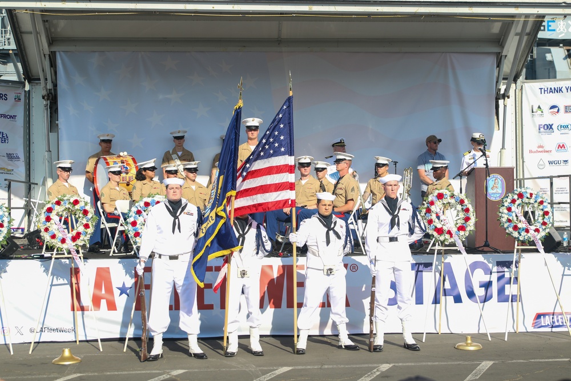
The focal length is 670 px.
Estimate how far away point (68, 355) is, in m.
8.305
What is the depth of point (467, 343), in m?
8.906
